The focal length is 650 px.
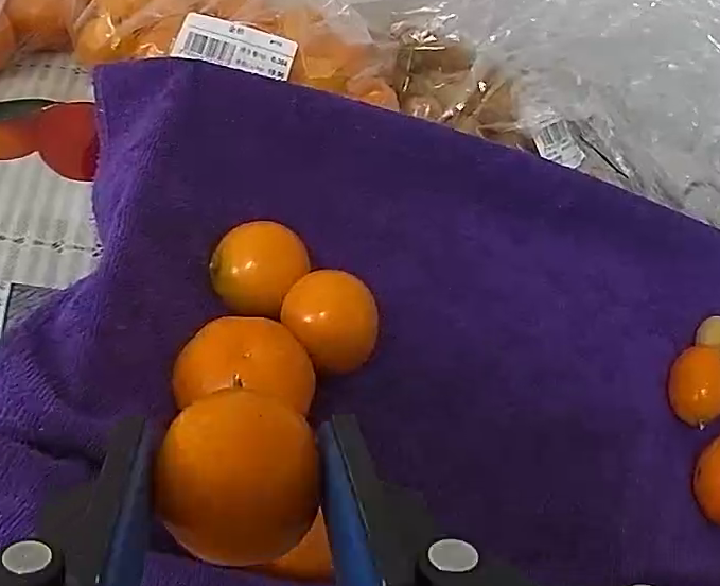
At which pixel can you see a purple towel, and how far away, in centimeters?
[513,253], 30.5 centimeters

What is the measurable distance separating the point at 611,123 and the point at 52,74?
0.990ft

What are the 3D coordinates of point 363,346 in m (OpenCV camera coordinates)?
(0.001, 0.017, 0.213)

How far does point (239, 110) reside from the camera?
25.7 centimetres

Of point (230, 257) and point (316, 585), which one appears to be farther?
point (230, 257)

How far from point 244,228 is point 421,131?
107 mm

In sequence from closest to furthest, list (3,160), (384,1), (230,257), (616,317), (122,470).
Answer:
(122,470)
(230,257)
(3,160)
(616,317)
(384,1)

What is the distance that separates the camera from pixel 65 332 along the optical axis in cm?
16.9

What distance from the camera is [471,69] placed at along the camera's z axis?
331mm

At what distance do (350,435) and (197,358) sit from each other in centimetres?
8.4

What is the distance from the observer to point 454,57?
337mm

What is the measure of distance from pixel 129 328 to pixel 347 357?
0.228 feet

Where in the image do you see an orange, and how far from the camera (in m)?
(238, 476), 0.104 m

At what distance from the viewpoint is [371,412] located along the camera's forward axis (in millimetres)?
226

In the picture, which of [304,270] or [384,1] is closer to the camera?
[304,270]

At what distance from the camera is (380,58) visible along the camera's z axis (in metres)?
0.33

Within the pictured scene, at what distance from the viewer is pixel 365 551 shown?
80 mm

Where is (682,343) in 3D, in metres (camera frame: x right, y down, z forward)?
(0.170, 0.027, 0.312)

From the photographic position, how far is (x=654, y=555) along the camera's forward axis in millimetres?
230
